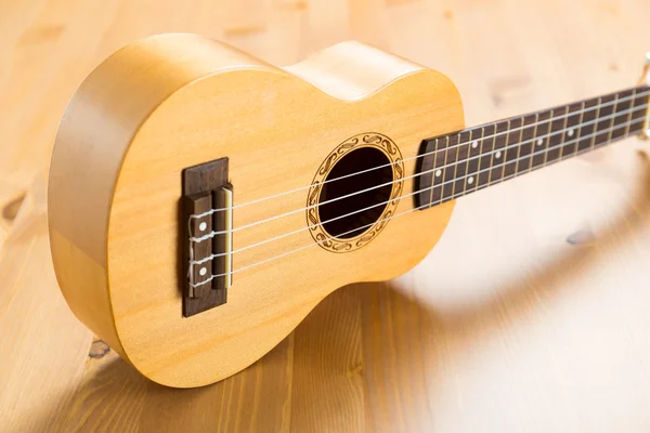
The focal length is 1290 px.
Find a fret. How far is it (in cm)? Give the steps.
Position in the image: (438, 171)
Edges: (434, 205), (441, 136)
Size in pixels = √((441 - 434)² + (205 - 136)²) = 69 px
Real size ≈ 4.1 cm
Depth = focal length × real size / size in pixels = 1290 × 4.1 / 69 = 76.7 cm
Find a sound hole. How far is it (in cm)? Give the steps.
Position in the image: (353, 185)
Edges: (333, 236), (377, 149)
Size in pixels = √((377 - 333)² + (236 - 149)²) = 97 px
Real size ≈ 5.8 cm
Depth = focal length × real size / size in pixels = 1290 × 5.8 / 97 = 77.1 cm
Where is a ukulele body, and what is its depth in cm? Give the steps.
Position in the image: (267, 158)
Edges: (55, 269), (455, 90)
Size in pixels = √((455 - 55)² + (269 - 90)²) = 438 px
Real size ≈ 23.1 cm
Depth = focal length × real size / size in pixels = 1290 × 23.1 / 438 = 68.0 cm
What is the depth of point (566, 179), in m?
0.932
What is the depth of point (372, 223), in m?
0.763
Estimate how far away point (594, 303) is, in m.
0.804
